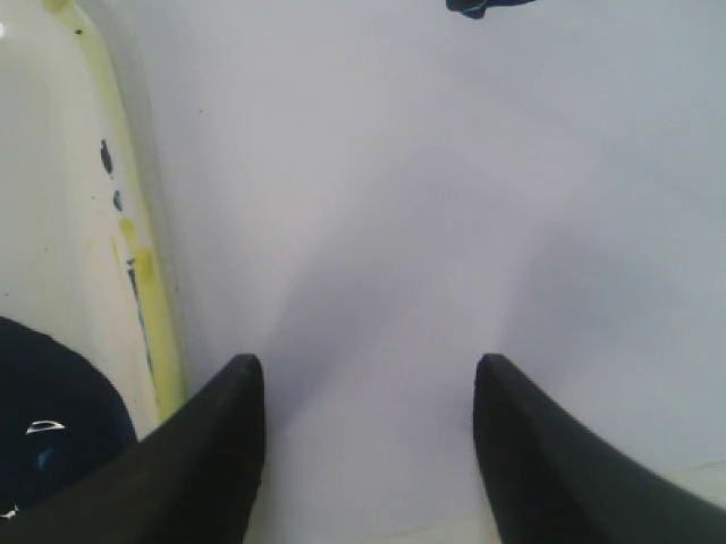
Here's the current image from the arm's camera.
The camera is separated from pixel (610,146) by 14.1 centimeters.
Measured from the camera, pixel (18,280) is 13.3 centimeters away.
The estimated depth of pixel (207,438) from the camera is 8.4 centimeters.
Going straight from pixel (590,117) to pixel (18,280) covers 14.5 centimeters.
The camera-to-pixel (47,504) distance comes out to 6.7 centimeters.
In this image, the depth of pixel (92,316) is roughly 13.0 centimeters.
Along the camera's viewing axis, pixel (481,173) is 14.0 centimeters out.
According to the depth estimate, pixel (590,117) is 14.3 centimeters from the camera.
